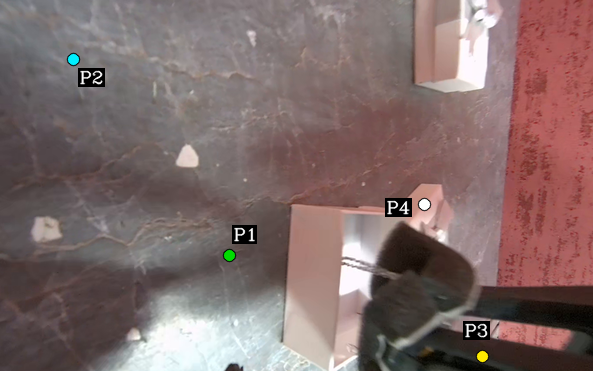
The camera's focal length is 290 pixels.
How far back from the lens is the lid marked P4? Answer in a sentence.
I'd say 23.9 centimeters.
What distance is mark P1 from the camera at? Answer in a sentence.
It's 13.1 centimeters away.
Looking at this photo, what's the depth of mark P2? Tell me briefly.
Looks like 9.2 centimeters.
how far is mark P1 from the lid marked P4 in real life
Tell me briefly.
Roughly 17.4 centimeters in a straight line.
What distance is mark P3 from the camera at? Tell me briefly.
Looks like 7.6 centimeters.
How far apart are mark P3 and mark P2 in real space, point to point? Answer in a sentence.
It comes to 14.2 centimeters.
